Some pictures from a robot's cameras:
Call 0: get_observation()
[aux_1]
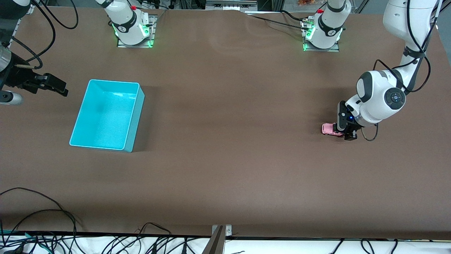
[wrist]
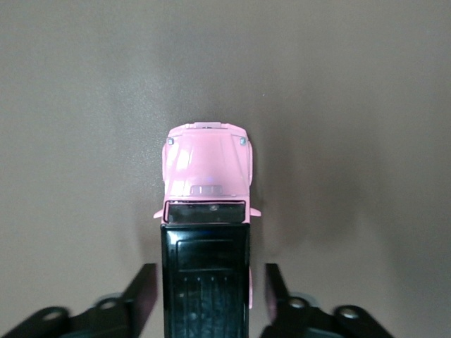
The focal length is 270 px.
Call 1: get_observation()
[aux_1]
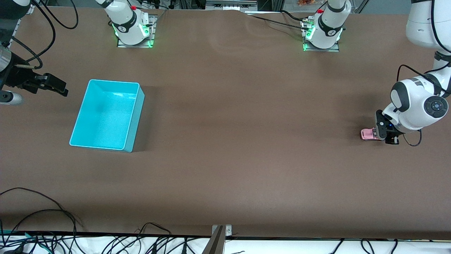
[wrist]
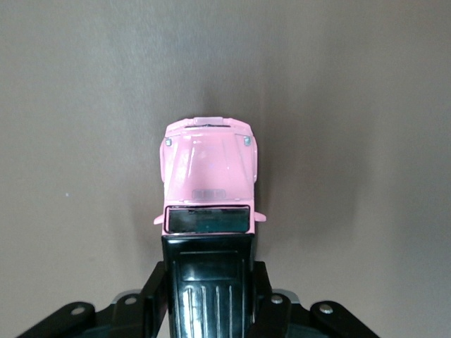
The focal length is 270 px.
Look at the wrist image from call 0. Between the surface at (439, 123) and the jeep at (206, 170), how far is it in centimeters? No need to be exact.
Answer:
Close to 16cm.
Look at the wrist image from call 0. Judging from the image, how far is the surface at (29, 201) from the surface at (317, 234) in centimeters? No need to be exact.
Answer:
19cm or so.
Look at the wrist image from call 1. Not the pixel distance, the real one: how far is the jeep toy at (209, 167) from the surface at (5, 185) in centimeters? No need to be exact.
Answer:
That's roughly 13cm.
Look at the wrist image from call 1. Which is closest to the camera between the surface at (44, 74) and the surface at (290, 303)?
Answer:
The surface at (290, 303) is the nearer one.
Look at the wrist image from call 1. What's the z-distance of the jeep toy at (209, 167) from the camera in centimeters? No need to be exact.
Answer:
I'd estimate 14cm.
